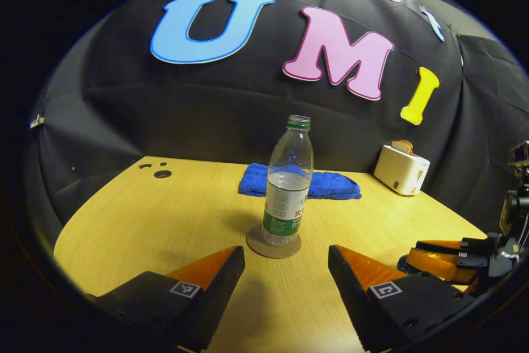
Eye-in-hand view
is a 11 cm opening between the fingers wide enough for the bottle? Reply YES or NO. YES
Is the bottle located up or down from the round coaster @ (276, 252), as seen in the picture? up
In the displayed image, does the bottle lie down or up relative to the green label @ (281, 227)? up
